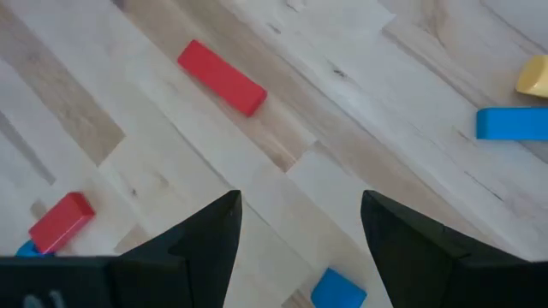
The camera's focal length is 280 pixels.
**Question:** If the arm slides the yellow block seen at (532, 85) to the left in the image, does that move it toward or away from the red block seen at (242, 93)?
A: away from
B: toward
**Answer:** B

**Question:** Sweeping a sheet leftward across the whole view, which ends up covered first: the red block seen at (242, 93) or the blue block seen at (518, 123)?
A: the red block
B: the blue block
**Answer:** B

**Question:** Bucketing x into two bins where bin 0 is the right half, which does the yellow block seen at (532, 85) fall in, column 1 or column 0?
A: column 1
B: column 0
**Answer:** B

